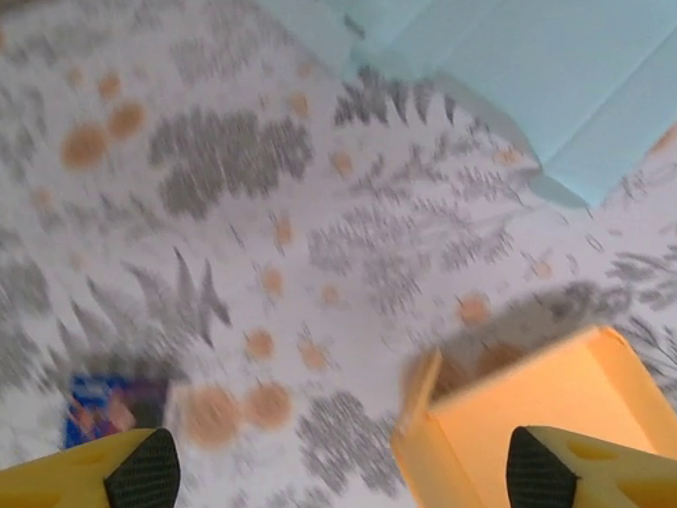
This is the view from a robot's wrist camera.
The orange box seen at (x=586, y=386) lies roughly 25.5 centimetres from the fingertips.
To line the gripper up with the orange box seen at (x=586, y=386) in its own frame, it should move 14.4 centimetres to the right and 12.5 centimetres down.
